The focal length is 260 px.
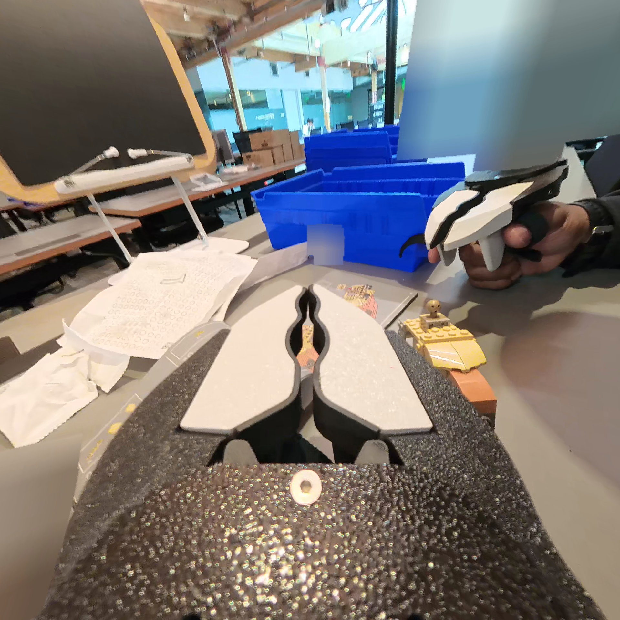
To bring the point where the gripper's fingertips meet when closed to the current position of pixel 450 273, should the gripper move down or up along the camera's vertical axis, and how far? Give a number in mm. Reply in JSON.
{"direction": "up", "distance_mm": 36}

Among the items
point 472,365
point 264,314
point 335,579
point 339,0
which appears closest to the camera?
point 335,579

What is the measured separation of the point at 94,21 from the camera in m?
0.393

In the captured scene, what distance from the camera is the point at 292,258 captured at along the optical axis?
40.5 centimetres

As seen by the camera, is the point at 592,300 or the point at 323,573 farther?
the point at 592,300

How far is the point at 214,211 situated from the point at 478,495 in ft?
9.997

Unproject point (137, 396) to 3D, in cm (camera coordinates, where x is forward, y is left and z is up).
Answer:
(21.2, 14.1, -7.0)

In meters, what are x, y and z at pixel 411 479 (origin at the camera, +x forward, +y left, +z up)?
(0.051, -0.020, -0.033)

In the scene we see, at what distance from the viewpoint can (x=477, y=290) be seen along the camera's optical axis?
0.979ft

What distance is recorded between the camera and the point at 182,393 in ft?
0.233

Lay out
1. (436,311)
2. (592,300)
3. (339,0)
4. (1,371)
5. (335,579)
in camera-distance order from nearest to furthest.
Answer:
(335,579) → (436,311) → (592,300) → (1,371) → (339,0)

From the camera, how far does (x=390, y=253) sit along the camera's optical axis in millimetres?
352

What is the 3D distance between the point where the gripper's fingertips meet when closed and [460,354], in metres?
0.105

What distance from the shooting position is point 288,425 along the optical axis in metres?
0.072

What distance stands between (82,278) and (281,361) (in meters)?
3.741

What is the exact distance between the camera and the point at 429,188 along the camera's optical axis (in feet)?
1.492

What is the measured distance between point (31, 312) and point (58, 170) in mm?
221

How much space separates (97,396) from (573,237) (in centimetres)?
46.9

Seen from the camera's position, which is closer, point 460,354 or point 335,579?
point 335,579

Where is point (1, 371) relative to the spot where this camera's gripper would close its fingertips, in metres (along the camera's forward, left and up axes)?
(0.150, 0.347, -0.080)

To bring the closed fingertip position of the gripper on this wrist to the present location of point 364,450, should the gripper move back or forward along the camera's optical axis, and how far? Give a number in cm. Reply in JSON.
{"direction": "back", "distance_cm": 8.5}

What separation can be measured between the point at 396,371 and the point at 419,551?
4.3 cm

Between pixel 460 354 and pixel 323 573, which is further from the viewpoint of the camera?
pixel 460 354

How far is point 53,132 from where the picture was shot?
14.45 inches

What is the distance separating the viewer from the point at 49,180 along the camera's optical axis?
369 millimetres

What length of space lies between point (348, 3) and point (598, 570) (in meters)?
6.965

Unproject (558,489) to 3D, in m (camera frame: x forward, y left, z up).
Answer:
(0.141, -0.135, -0.098)
